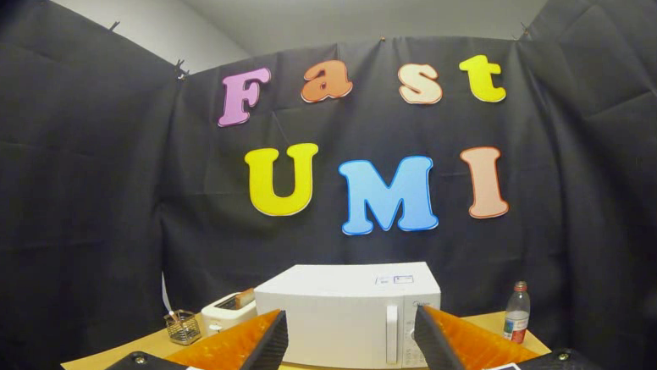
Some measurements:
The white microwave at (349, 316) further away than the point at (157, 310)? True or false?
false
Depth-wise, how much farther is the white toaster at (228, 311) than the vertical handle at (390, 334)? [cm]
roughly 12.7 cm
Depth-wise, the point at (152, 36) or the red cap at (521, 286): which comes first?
the red cap at (521, 286)
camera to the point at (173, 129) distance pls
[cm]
roughly 123.6 cm
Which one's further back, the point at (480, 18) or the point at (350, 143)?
the point at (480, 18)
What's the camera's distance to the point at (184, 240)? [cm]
roughly 108.8 cm
